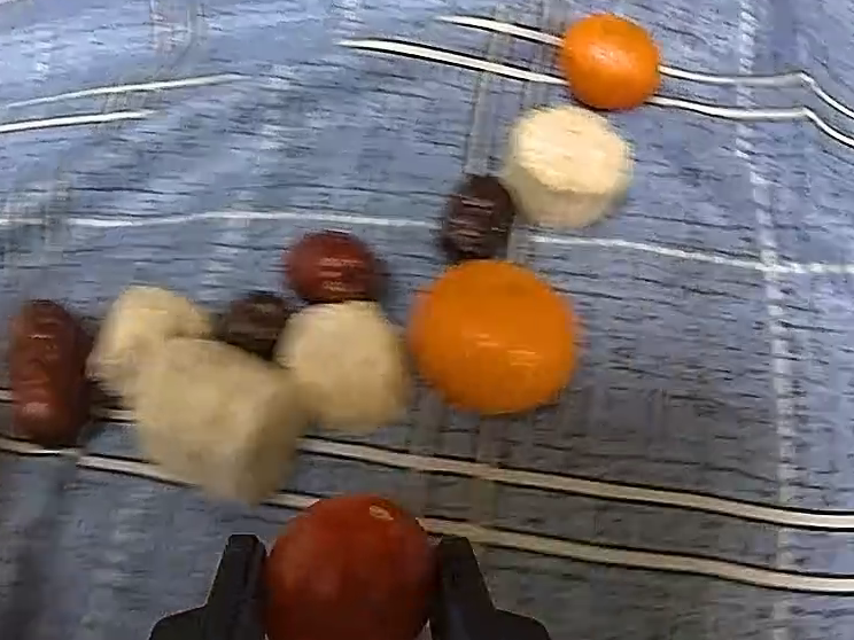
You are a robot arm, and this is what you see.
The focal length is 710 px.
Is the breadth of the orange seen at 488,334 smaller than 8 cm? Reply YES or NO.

YES

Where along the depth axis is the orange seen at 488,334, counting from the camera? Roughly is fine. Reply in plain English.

The orange seen at 488,334 has a depth from the camera of 14 cm.

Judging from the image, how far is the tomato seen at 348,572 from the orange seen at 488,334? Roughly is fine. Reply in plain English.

The orange seen at 488,334 lies at a distance from the tomato seen at 348,572 of about 6 cm.

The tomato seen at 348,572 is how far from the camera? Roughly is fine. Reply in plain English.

The distance from the camera to the tomato seen at 348,572 is 10 cm.

